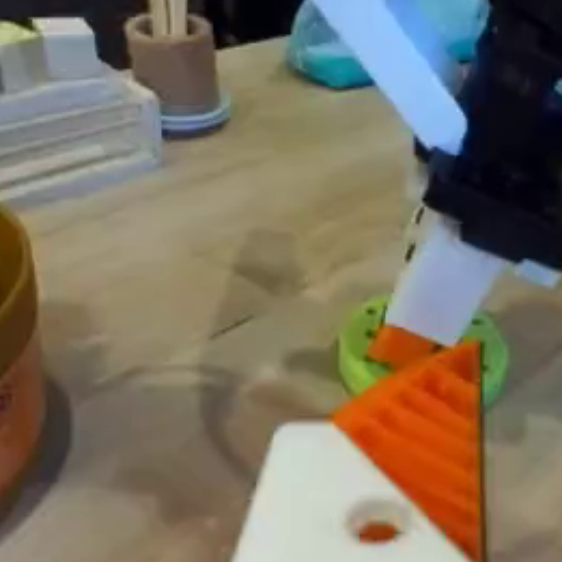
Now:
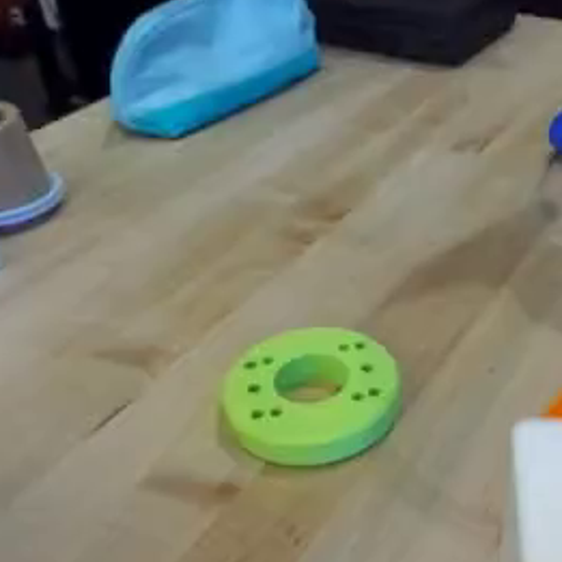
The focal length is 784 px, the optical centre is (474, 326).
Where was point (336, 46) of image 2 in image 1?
hidden
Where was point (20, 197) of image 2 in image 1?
[192, 106]
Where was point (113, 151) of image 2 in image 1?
[279, 86]
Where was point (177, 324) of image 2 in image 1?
[308, 258]
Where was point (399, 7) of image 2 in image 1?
out of view
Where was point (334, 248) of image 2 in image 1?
hidden
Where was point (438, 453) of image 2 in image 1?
[529, 441]
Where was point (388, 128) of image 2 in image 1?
hidden
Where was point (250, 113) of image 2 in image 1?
hidden
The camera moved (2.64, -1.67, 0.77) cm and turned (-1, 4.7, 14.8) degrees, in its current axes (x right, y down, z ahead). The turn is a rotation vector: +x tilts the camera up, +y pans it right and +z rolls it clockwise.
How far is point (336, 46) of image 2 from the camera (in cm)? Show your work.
Same point in image 1: hidden, so can't triangulate
Estimated depth ≈ 84.2 cm
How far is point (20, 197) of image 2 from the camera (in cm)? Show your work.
Same point in image 1: (192, 106)
Lens distortion: small
With the camera's turn undone = (192, 106) rotated by (1, -4.7, -14.8) degrees = (65, 174)
Disparity in x = 65 - 20 = 45 px
Pixels from centre = 65 - 474 = -409 px
Depth = (focal length × move right - pixels from centre × move ahead) / disparity = (784 × 2.64 - (-409) × 0.77) / 45 = (2069.76 - (-314.93)) / 45 = 2384.69 / 45 = 53.0 cm
